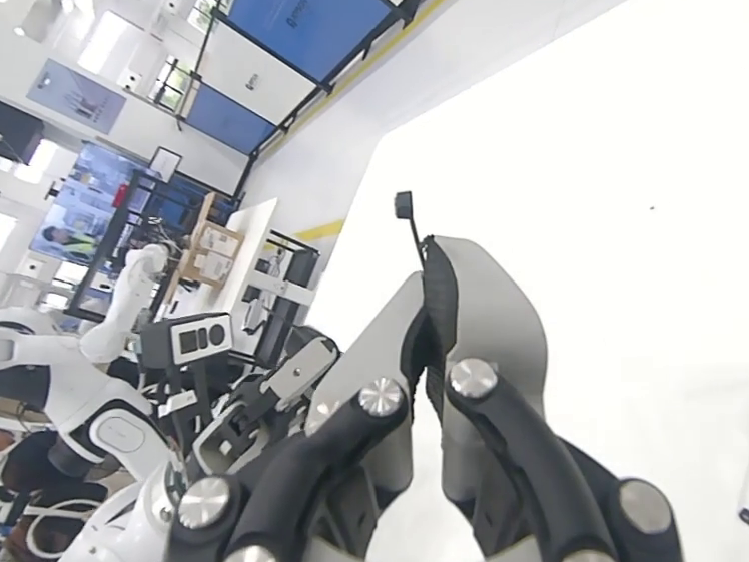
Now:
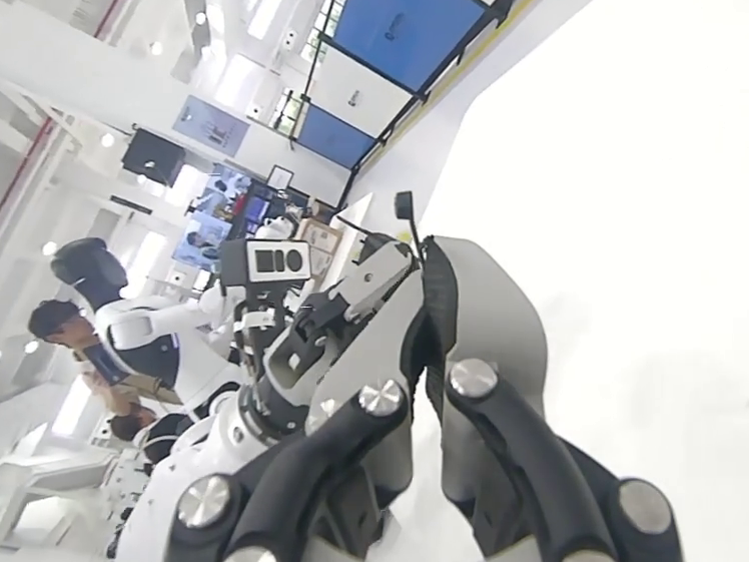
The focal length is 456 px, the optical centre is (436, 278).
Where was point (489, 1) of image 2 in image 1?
[395, 1]
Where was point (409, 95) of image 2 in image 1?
[312, 85]
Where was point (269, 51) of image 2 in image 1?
[149, 12]
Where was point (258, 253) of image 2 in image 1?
[182, 335]
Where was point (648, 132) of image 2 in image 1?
[536, 235]
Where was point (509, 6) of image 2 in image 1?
[415, 9]
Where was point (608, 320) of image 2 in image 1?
hidden
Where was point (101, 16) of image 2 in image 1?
out of view
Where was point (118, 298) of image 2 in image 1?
out of view
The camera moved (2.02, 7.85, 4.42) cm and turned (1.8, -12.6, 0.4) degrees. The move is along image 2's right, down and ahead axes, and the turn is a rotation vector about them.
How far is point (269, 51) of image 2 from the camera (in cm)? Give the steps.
Match in image 1: (149, 12)
Lens distortion: too large to triangulate
Depth by eye ≈ 553.8 cm
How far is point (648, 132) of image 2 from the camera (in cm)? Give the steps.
Match in image 1: (536, 235)
Lens distortion: small
With the camera's turn undone = (536, 235) rotated by (-1.8, 12.6, -0.4) degrees = (648, 246)
Disparity in y = 246 − 132 = 114 px
Pixels from centre = 246 − 278 = -32 px
Depth = (focal length × move down − pixels from centre × move ahead) ÷ disparity = (456 × 7.85 − (-32) × 4.42) ÷ 114 = (3579.6 − (-141.44)) ÷ 114 = 3721.04 ÷ 114 = 32.6 cm
